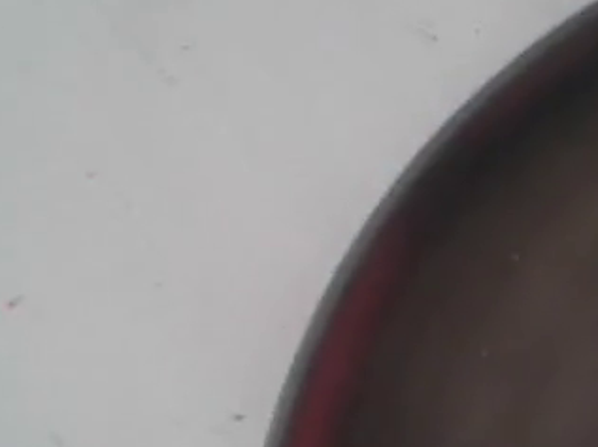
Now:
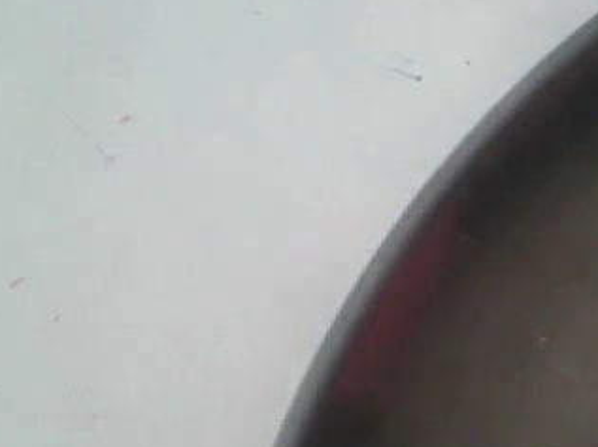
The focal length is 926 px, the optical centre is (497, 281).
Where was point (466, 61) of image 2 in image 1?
[476, 29]
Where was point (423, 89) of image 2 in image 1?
[439, 48]
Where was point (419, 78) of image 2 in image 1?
[436, 39]
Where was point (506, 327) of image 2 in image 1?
[495, 240]
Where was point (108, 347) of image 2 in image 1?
[172, 233]
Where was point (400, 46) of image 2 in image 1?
[422, 10]
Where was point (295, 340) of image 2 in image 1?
[326, 239]
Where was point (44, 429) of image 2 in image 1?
[119, 292]
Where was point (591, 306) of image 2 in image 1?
[560, 230]
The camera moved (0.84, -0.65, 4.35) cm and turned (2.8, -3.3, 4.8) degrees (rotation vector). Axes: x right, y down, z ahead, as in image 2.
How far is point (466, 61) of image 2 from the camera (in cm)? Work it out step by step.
In image 1: (476, 29)
Lens distortion: small
With the camera's turn undone = (476, 29) rotated by (-2.8, 3.3, -4.8) degrees = (510, 77)
Disparity in x = 510 − 466 = 44 px
Pixels from centre = 510 − 497 = 13 px
Depth = (focal length × move right − pixels from centre × move ahead) / disparity = (926 × 0.84 − 13 × 4.35) / 44 = (777.84 − 56.55) / 44 = 721.29 / 44 = 16.4 cm
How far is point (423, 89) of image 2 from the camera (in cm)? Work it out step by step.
In image 1: (439, 48)
Lens distortion: small
With the camera's turn undone = (439, 48) rotated by (-2.8, 3.3, -4.8) degrees = (476, 99)
Disparity in x = 476 − 423 = 53 px
Pixels from centre = 476 − 497 = -21 px
Depth = (focal length × move right − pixels from centre × move ahead) / disparity = (926 × 0.84 − (-21) × 4.35) / 53 = (777.84 − (-91.35)) / 53 = 869.19 / 53 = 16.4 cm
